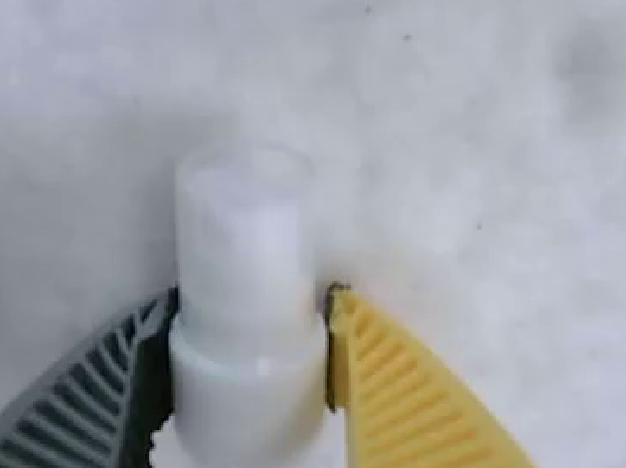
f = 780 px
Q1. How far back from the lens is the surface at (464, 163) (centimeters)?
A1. Around 11.8 cm.

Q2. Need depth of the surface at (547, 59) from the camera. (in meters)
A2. Around 0.112 m.

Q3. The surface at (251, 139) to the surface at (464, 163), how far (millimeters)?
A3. Around 32 mm.

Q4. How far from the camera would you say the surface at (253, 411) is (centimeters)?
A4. Around 11.1 cm.

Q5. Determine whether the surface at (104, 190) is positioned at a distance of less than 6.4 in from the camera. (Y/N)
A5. Y.

